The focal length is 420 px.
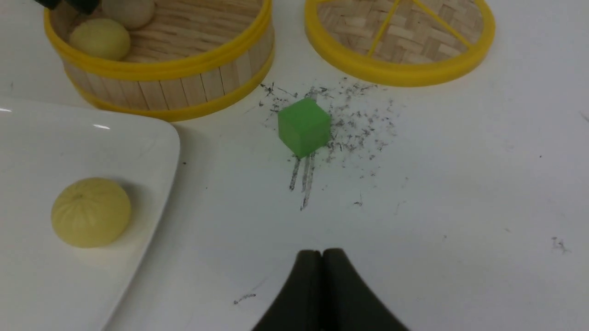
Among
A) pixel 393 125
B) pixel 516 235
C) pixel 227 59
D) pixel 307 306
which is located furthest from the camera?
pixel 393 125

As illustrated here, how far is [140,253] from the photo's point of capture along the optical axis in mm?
299

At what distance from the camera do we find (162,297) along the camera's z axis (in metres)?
0.30

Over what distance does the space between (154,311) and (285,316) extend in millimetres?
245

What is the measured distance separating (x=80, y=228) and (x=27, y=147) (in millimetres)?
140

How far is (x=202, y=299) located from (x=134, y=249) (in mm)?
65

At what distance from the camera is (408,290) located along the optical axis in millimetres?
306

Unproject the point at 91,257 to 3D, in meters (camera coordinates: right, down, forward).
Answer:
(-0.157, 0.063, 0.311)

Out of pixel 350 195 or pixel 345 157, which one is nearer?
pixel 350 195

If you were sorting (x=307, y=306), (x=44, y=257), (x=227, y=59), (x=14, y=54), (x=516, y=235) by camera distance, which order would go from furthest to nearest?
(x=14, y=54) > (x=227, y=59) > (x=516, y=235) > (x=44, y=257) > (x=307, y=306)

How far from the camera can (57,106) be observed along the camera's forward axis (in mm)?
383

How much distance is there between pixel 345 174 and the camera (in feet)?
1.21

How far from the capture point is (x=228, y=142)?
38.9 cm

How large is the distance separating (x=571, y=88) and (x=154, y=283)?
1.470 feet

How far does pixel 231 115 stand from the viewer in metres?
0.41

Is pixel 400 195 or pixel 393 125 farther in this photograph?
pixel 393 125

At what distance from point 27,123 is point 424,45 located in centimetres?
39.7

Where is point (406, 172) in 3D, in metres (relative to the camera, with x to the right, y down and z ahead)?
(0.092, -0.001, 0.372)

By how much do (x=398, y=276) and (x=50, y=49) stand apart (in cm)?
44.1

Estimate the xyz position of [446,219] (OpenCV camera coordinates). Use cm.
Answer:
(11.7, 3.8, 34.3)

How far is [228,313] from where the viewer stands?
29.3 centimetres

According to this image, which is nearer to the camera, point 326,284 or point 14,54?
point 326,284

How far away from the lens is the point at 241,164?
374 mm
